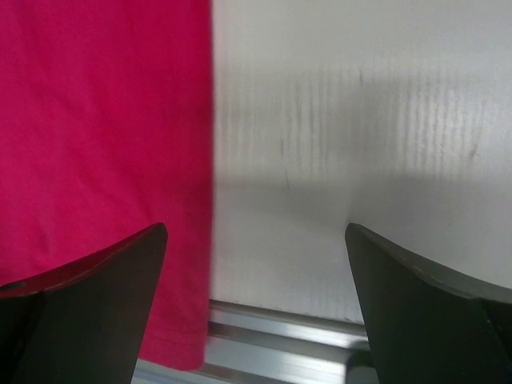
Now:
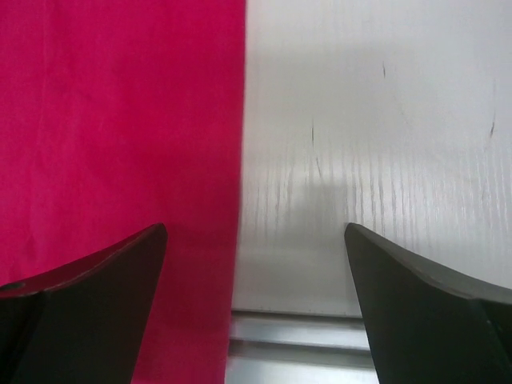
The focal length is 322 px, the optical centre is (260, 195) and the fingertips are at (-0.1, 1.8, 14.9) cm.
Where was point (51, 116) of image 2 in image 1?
[37, 120]
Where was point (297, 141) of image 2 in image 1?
[266, 152]
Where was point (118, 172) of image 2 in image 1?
[103, 179]
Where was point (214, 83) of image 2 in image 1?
[183, 92]
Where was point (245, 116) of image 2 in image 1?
[215, 125]
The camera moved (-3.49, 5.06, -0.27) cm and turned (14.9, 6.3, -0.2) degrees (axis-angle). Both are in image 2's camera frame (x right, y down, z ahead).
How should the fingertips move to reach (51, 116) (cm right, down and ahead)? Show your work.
Match in image 1: (37, 120)
Lens distortion: small
Without the rotation = (37, 120) rotated by (-14.9, -6.3, 0.2) degrees = (-12, 202)
Shift in y = 202 - 116 = 86 px
Pixels from centre = 202 - 195 = 7 px
Depth = (focal length * move down - pixels from centre * move ahead) / shift = (322 * 5.06 - 7 * (-0.27)) / 86 = (1629.32 - (-1.89)) / 86 = 1631.21 / 86 = 19.0 cm
Right of the camera = (x - centre x) * depth / focal length = (51 - 260) * 19.0 / 322 = -12.3 cm
Down from the camera = (y - centre y) * depth / focal length = (116 - 195) * 19.0 / 322 = -4.7 cm
From the fingertips = (right, down, depth) - fingertips = (-12.3, -4.7, 19.0) - (-0.1, 1.8, 14.9) = (-12.2, -6.5, 4.1) cm
Between the fingers? no
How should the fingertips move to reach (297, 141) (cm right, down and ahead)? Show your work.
Match in image 1: (266, 152)
Lens distortion: small
Without the rotation = (266, 152) rotated by (-14.9, -6.3, 0.2) degrees = (230, 236)
Shift in y = 236 - 141 = 95 px
Pixels from centre = 236 - 195 = 41 px
Depth = (focal length * move down - pixels from centre * move ahead) / shift = (322 * 5.06 - 41 * (-0.27)) / 95 = (1629.32 - (-11.07)) / 95 = 1640.39 / 95 = 17.3 cm
Right of the camera = (x - centre x) * depth / focal length = (297 - 260) * 17.3 / 322 = 2.0 cm
Down from the camera = (y - centre y) * depth / focal length = (141 - 195) * 17.3 / 322 = -2.9 cm
From the fingertips = (right, down, depth) - fingertips = (2.0, -2.9, 17.3) - (-0.1, 1.8, 14.9) = (2.1, -4.7, 2.4) cm
Between the fingers? no
